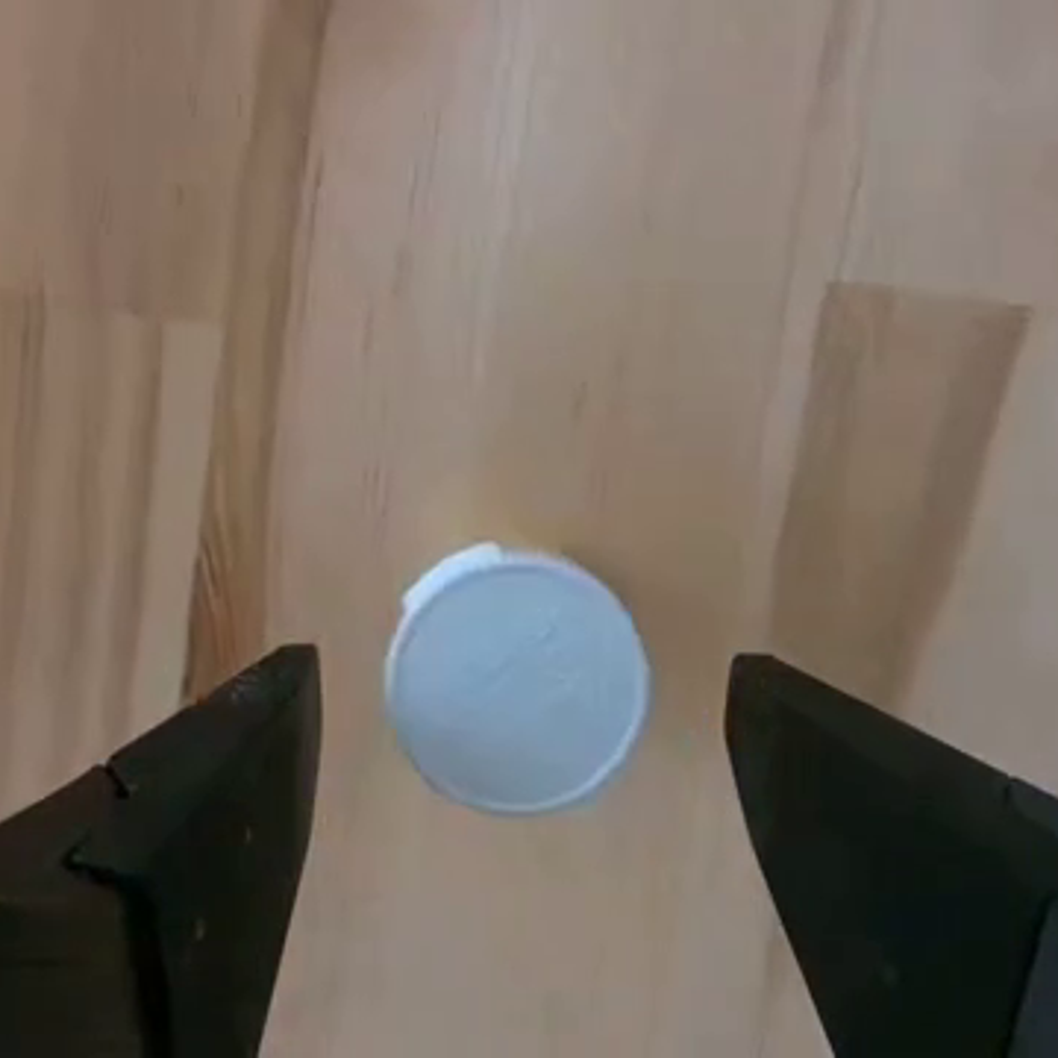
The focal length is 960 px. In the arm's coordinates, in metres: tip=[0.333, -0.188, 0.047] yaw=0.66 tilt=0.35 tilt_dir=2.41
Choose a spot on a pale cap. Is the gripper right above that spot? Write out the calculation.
Pale cap: pixel (515, 677)
Where the gripper would land: (539, 702)
Offset right in the picture ≈ -0.003 m
Offset up in the picture ≈ 0.005 m
Picture right, in the arm's axes = (cos(yaw), sin(yaw)) = (cos(0.66), sin(0.66)) = (0.790, 0.613)
Picture up, in the arm's axes = (-sin(yaw), cos(yaw)) = (-0.613, 0.790)
Move = offset right × picture right + offset up × picture up = -0.003 × (0.790, 0.613) + 0.005 × (-0.613, 0.790) = (-0.005, 0.002) m
New position = tip + move = (0.333, -0.188) + (-0.005, 0.002) = (0.328, -0.186) m
Distance to move = √((-0.005)² + 0.002²) = 0.005 m
Lined up (within 0.02 m)? 0.005 < 0.02, so yes
